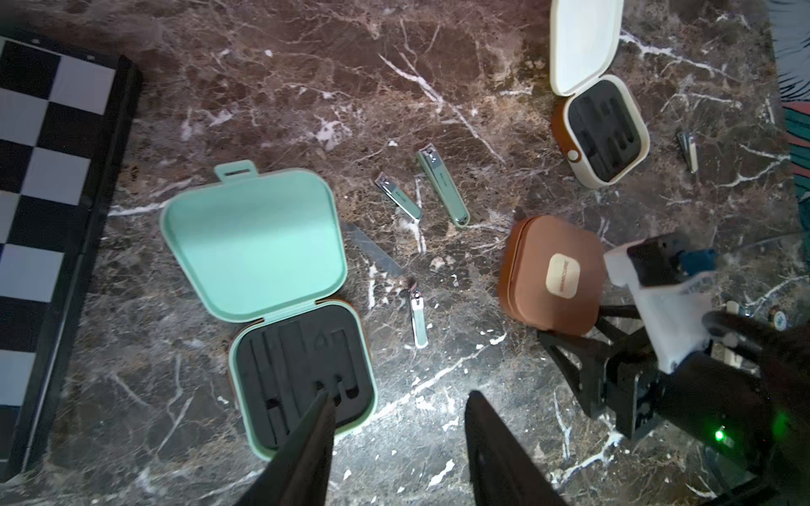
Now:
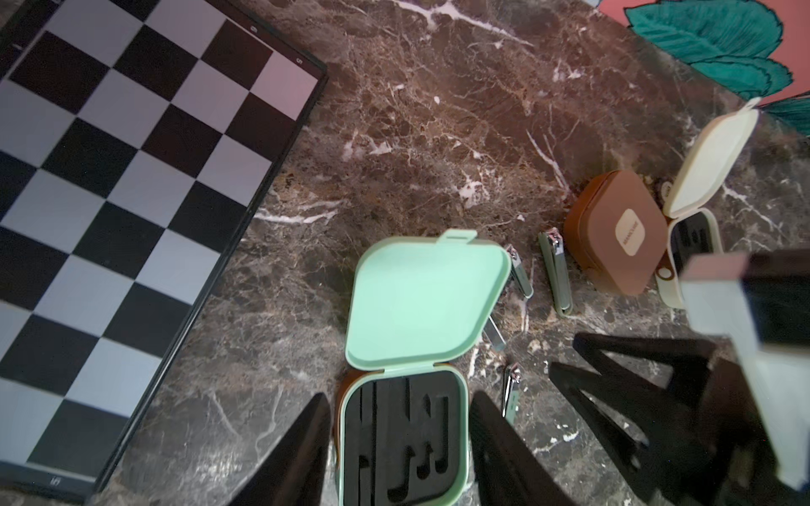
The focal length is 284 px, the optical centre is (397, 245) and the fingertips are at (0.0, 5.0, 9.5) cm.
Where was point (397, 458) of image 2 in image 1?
[306, 394]
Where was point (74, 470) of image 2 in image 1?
out of view
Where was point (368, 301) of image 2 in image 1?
[203, 258]
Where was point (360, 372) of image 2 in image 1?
[241, 326]
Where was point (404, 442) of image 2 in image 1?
[309, 379]
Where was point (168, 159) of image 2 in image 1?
out of view
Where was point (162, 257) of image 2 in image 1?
[10, 268]
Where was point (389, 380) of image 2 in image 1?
[274, 327]
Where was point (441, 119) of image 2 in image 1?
[278, 71]
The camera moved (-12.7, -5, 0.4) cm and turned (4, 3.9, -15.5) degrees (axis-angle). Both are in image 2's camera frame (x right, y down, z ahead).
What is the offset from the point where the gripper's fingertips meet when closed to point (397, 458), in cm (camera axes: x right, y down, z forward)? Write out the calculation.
Same point in image 1: (306, 394)
Lens distortion: small
With the camera's turn undone = (306, 394) rotated by (-4, -3.9, 15.5) degrees = (238, 390)
Shift in x = 238 - 397 = -159 px
Pixels from centre = 238 - 397 = -159 px
Depth = (focal length * move right - pixels from centre * move ahead) / shift = (284 * (-12.7) - (-159) * 0.4) / (-159) = (-3606.8 - (-63.6)) / (-159) = -3543.2 / (-159) = 22.3 cm
Right of the camera: about 0.0 cm
Down from the camera: about 15.7 cm
Offset = (right, down, depth) - fingertips = (0.0, 15.7, 22.3) - (0.0, 5.0, 9.5) = (0.0, 10.7, 12.8) cm
Would closing now pinch that exact spot? no
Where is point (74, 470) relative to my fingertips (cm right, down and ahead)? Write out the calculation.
Same point in image 1: out of view, so can't triangulate
Depth by eye: about 14.9 cm
Right of the camera: about -17.0 cm
Down from the camera: about 11.1 cm
Offset = (right, down, depth) - fingertips = (-17.0, 11.1, 14.9) - (0.0, 5.0, 9.5) = (-17.0, 6.1, 5.4) cm
Would closing now pinch that exact spot? no
